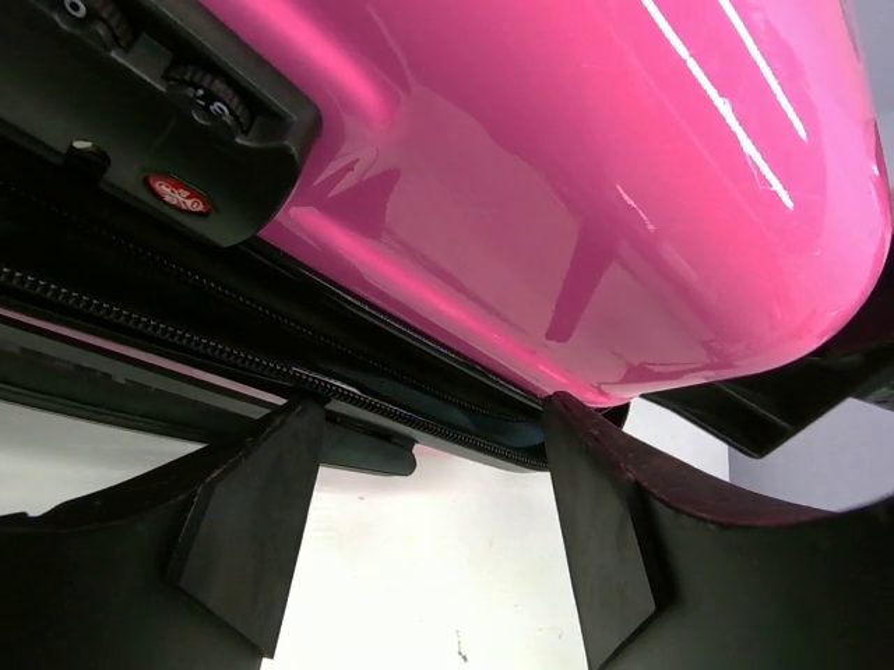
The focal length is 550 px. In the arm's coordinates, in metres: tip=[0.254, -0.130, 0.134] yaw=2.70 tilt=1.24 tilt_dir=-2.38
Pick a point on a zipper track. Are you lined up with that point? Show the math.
Zipper track: at (17, 279)
Going straight down, the gripper lands at: (380, 406)
Gap right in the picture: about -0.090 m
Gap up in the picture: about 0.019 m
Picture right, in the arm's axes = (cos(yaw), sin(yaw)) = (cos(2.70), sin(2.70)) = (-0.904, 0.427)
Picture up, in the arm's axes = (-sin(yaw), cos(yaw)) = (-0.427, -0.904)
Move = gap right * picture right + gap up * picture up = -0.090 * (-0.904, 0.427) + 0.019 * (-0.427, -0.904) = (0.073, -0.056) m
Target = tip + move = (0.254, -0.130) + (0.073, -0.056) = (0.327, -0.186) m
Distance to move = sqrt(0.073^2 + (-0.056)^2) = 0.092 m
Lined up (within 0.02 m)? 0.092 >= 0.02, so no
